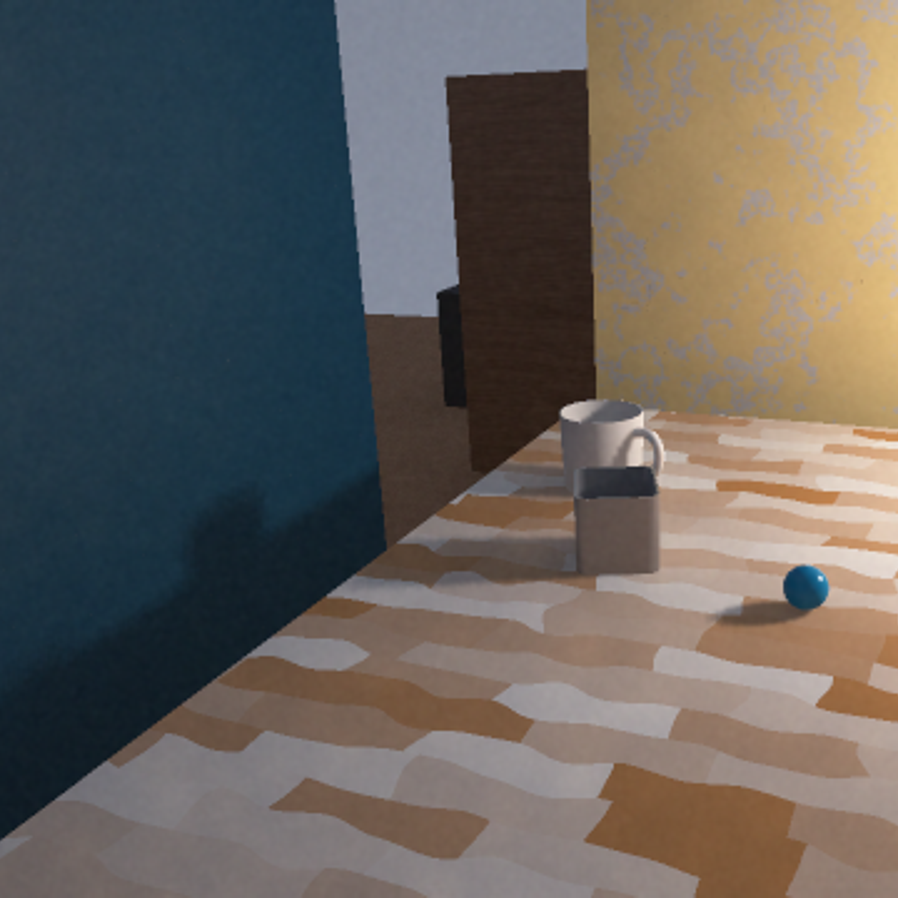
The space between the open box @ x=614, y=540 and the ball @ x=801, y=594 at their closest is 110 millimeters.
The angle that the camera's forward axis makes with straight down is 72 degrees.
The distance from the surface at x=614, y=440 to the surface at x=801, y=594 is 288 millimeters.
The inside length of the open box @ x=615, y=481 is 72 millimeters.
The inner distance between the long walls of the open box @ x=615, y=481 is 65 millimeters.
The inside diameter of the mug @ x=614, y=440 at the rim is 80 millimeters.
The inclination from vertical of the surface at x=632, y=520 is 0 degrees.
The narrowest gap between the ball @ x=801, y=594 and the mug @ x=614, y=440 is 231 millimeters.
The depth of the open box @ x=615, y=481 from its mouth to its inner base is 64 millimeters.
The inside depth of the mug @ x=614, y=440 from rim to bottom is 69 millimeters.
